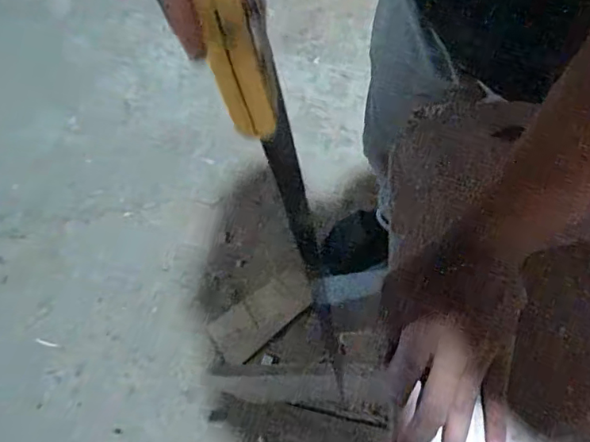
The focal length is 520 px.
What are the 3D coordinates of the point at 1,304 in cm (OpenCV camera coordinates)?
(-64.4, 18.1, 130.7)

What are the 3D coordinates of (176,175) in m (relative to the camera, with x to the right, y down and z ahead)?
(-0.300, -0.124, 1.427)

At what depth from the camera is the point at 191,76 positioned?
4.924ft

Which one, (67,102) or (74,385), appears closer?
(74,385)

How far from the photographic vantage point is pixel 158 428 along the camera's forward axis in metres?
1.142

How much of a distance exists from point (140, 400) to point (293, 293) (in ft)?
1.242

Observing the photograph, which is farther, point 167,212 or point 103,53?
point 103,53

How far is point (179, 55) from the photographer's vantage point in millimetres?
1526

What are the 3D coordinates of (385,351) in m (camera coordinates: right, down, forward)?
(0.201, 0.279, 1.123)

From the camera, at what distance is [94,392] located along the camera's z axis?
1.200 m

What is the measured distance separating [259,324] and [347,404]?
0.262m

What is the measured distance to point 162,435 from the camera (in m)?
1.136

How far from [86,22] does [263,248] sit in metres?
1.012

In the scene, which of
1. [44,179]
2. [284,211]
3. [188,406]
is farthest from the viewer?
[44,179]

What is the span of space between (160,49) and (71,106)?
1.022 ft

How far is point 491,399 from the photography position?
0.371m

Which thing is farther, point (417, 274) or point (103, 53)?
point (103, 53)

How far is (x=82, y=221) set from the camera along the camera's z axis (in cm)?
142.1

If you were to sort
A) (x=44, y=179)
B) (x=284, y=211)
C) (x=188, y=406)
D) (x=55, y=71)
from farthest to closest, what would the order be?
1. (x=55, y=71)
2. (x=44, y=179)
3. (x=284, y=211)
4. (x=188, y=406)

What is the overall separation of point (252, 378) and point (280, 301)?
0.570 feet

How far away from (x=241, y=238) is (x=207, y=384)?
1.119 feet

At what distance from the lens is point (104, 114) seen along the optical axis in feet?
5.154

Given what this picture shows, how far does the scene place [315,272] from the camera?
48.62 inches
